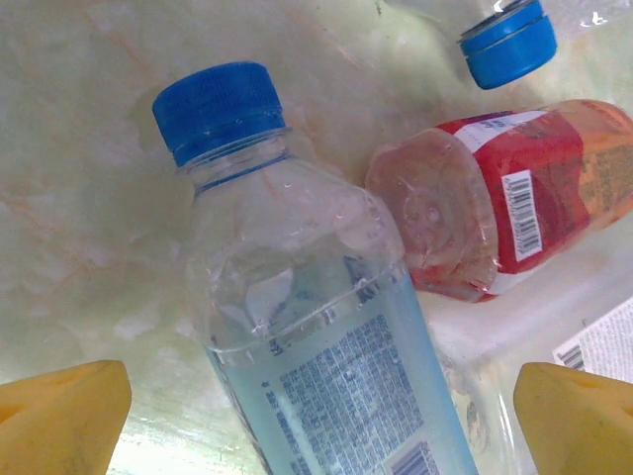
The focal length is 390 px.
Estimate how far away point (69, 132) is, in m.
0.111
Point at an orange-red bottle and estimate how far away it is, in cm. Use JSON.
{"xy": [514, 213], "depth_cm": 11.1}
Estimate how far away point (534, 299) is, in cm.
13.3
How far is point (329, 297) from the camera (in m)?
0.090
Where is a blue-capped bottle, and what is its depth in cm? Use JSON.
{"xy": [326, 336], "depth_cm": 8.8}
